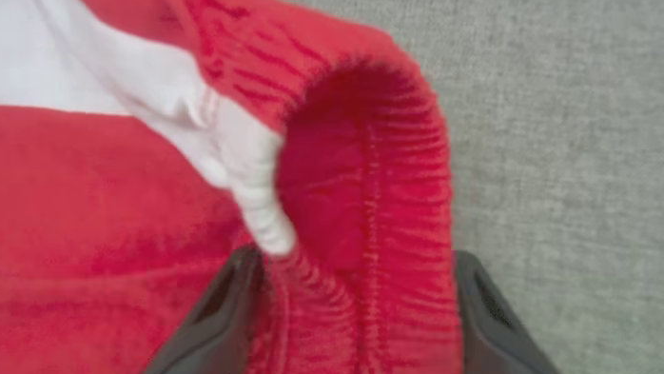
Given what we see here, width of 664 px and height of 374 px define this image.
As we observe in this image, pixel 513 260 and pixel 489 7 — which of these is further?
pixel 489 7

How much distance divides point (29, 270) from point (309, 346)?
76 mm

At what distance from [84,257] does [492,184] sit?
9.9cm

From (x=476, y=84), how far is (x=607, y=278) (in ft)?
0.180

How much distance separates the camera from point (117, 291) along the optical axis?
0.360 feet

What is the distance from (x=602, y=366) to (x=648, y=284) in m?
0.020

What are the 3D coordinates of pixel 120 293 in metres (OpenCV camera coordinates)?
(-0.050, 0.025, 0.110)

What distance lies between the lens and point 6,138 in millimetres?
135

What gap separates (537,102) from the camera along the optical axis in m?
0.112

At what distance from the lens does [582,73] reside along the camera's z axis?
113mm

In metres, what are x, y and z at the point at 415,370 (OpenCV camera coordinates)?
(0.015, 0.034, 0.084)

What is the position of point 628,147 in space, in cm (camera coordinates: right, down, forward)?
(6.7, -0.9, 10.3)

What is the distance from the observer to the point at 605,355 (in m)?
0.085

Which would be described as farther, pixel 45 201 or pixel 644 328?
pixel 45 201

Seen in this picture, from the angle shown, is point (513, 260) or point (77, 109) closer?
point (513, 260)

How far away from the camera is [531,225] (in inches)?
3.89

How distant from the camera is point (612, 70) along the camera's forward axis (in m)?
0.112

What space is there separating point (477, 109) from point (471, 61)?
15mm

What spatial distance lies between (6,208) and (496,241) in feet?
0.407

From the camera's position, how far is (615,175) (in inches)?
3.96

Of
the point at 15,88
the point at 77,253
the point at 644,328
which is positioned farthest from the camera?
the point at 15,88

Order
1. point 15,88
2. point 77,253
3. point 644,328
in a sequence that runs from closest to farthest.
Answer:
point 644,328 < point 77,253 < point 15,88

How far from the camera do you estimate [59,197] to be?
0.124 metres
